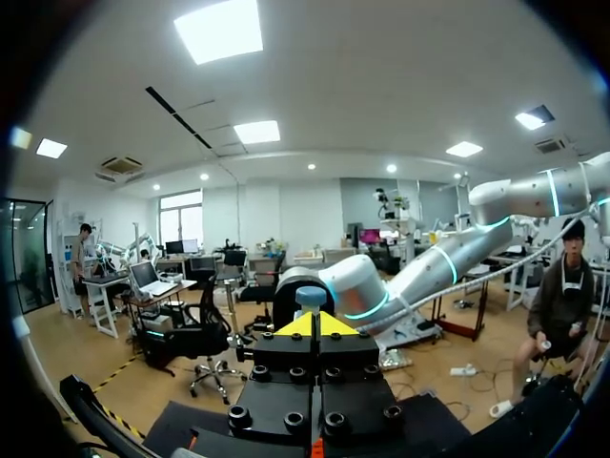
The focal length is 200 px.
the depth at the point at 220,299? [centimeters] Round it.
298 cm

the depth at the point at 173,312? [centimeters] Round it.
182 cm

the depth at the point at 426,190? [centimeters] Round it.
530 cm

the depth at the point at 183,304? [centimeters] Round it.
208 cm

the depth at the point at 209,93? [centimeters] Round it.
146 cm

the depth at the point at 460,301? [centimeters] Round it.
243 cm

